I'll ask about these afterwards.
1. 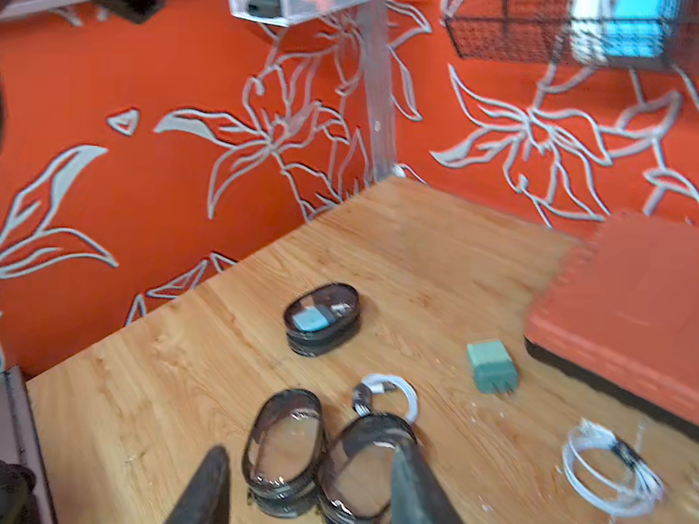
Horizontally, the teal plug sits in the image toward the right.
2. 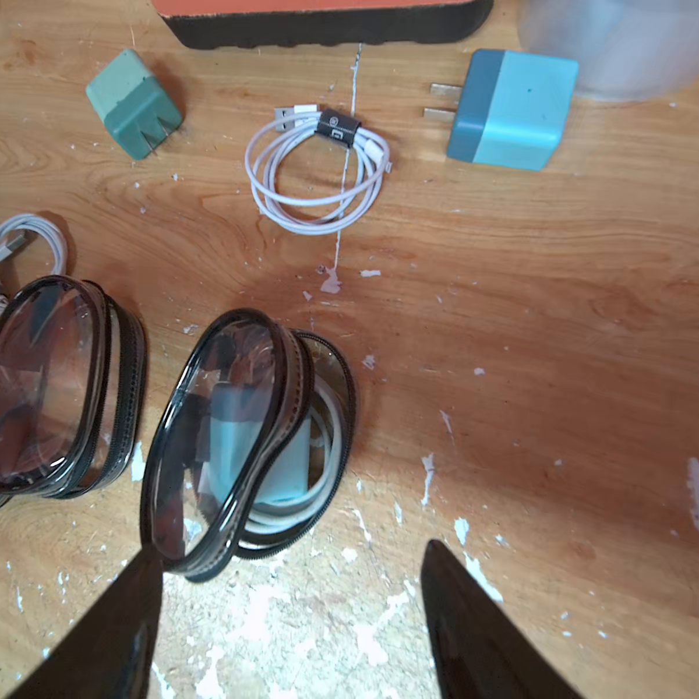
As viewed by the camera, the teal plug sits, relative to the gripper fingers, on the left.
